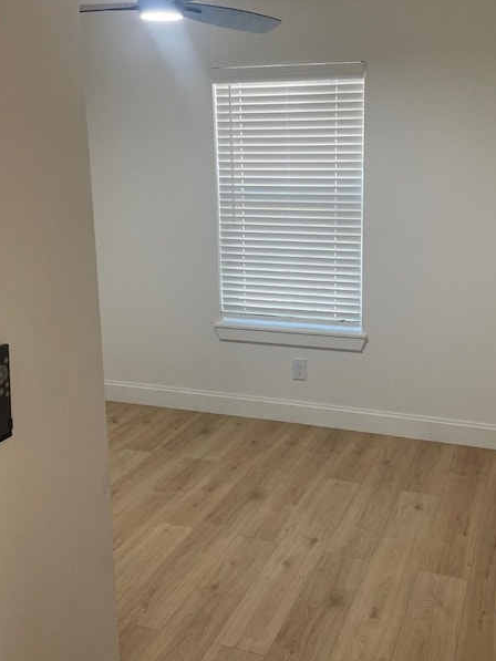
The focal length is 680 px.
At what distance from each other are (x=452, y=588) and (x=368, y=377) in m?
1.49

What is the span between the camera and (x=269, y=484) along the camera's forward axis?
3412 mm

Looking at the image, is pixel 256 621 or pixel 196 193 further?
pixel 196 193

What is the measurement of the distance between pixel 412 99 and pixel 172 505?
2.35 m

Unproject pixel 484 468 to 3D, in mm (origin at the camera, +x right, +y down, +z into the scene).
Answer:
(1219, 712, 3491)

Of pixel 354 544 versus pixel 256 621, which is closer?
pixel 256 621

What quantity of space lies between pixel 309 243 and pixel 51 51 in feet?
8.84

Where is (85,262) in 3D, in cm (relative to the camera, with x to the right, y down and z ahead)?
(-34, -14, 142)

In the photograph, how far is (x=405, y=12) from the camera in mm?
3331

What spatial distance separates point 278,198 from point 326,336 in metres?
0.84

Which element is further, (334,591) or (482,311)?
(482,311)

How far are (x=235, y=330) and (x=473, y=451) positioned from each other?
1520 mm

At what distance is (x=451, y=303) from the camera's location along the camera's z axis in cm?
360

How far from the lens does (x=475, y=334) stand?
3598 millimetres

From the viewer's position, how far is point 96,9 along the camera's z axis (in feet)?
7.90

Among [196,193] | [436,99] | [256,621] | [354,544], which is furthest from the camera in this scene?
[196,193]

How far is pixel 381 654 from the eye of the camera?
2.26 m

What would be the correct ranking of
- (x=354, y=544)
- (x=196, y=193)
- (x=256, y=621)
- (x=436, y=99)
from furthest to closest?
(x=196, y=193) → (x=436, y=99) → (x=354, y=544) → (x=256, y=621)

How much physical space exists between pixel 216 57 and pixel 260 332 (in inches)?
62.9

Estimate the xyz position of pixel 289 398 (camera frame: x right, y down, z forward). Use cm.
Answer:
(25, 40, 412)

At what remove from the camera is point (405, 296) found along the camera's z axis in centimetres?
369

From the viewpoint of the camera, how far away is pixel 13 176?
3.94ft

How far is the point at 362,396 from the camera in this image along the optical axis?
3927 millimetres
